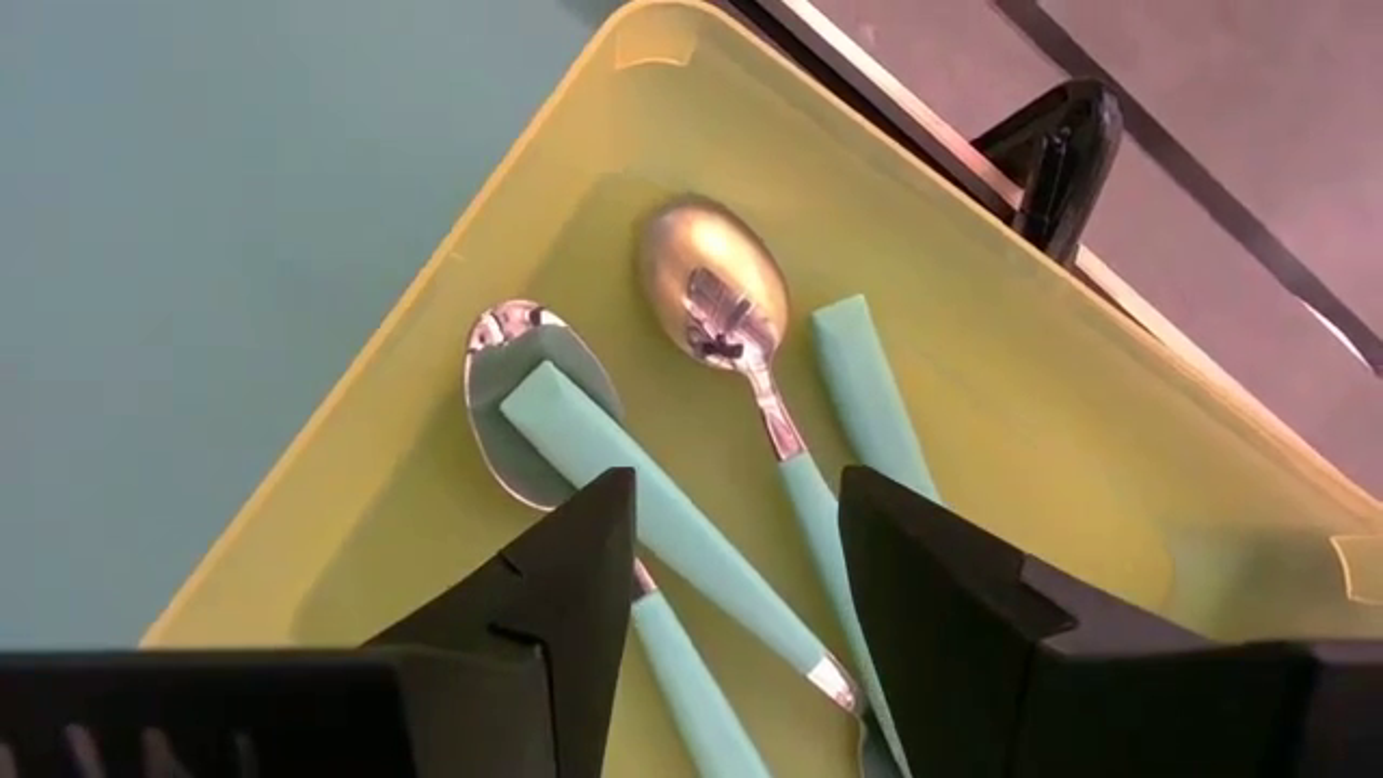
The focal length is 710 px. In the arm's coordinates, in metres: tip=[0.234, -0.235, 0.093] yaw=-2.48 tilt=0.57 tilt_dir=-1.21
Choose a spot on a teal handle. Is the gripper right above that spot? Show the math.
Teal handle: at (573, 433)
Spot straight below the gripper: (673, 514)
Offset right in the picture ≈ -0.027 m
Offset up in the picture ≈ 0.019 m
Picture right, in the arm's axes = (cos(yaw), sin(yaw)) = (cos(-2.48), sin(-2.48)) = (-0.789, -0.614)
Picture up, in the arm's axes = (-sin(yaw), cos(yaw)) = (0.614, -0.789)
Move = offset right × picture right + offset up × picture up = -0.027 × (-0.789, -0.614) + 0.019 × (0.614, -0.789) = (0.033, 0.002) m
Goal = tip + move = (0.234, -0.235) + (0.033, 0.002) = (0.267, -0.233) m
Length of the move = √(0.033² + 0.002²) = 0.033 m
Lined up (within 0.02 m)? 0.033 ≥ 0.02, so no
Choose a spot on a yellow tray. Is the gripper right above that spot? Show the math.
Yellow tray: at (1096, 452)
Spot straight below the gripper: (673, 514)
Offset right in the picture ≈ 0.135 m
Offset up in the picture ≈ 0.020 m
Picture right, in the arm's axes = (cos(yaw), sin(yaw)) = (cos(-2.48), sin(-2.48)) = (-0.789, -0.614)
Picture up, in the arm's axes = (-sin(yaw), cos(yaw)) = (0.614, -0.789)
Move = offset right × picture right + offset up × picture up = 0.135 × (-0.789, -0.614) + 0.020 × (0.614, -0.789) = (-0.094, -0.099) m
Goal = tip + move = (0.234, -0.235) + (-0.094, -0.099) = (0.140, -0.334) m
Length of the move = √((-0.094)² + (-0.099)²) = 0.137 m
Lined up (within 0.02 m)? 0.137 ≥ 0.02, so no
